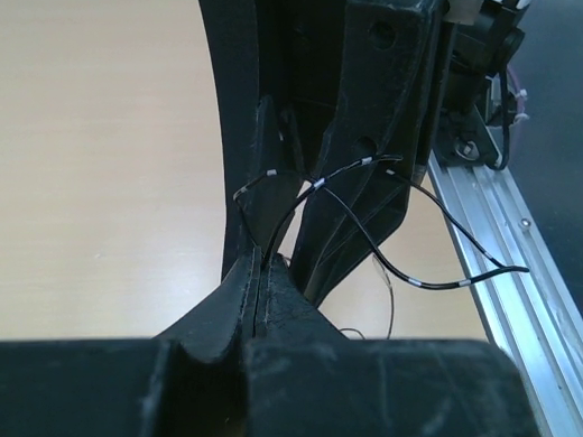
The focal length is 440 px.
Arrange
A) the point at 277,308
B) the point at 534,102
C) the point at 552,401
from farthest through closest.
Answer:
the point at 534,102, the point at 552,401, the point at 277,308

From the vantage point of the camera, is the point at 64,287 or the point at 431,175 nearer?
the point at 64,287

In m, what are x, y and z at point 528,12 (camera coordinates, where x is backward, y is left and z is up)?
(-0.684, -0.371, 0.322)

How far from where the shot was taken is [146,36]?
566mm

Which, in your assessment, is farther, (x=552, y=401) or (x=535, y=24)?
(x=535, y=24)

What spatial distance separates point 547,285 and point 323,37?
1.234 ft

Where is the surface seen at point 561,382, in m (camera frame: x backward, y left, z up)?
(-0.362, -0.220, -0.134)

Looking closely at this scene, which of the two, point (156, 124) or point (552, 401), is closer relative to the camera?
point (552, 401)

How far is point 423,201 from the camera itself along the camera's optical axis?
455 mm

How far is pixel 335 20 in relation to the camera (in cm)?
12.8

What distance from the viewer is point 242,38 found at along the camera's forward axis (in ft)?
0.425

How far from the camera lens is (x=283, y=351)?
0.033m

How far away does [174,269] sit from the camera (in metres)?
0.386

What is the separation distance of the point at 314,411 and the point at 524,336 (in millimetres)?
413

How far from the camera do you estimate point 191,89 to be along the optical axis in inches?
20.35

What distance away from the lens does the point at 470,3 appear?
4.56 inches

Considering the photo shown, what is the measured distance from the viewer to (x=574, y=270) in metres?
0.427

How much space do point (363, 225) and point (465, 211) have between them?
32.7 centimetres

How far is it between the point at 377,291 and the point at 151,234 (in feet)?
0.694

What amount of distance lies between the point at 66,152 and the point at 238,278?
0.409 metres

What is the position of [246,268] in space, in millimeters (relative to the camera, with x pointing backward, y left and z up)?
(-122, 13, -14)

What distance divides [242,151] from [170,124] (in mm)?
364

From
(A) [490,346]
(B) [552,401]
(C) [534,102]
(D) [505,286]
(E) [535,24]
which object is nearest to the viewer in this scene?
(A) [490,346]
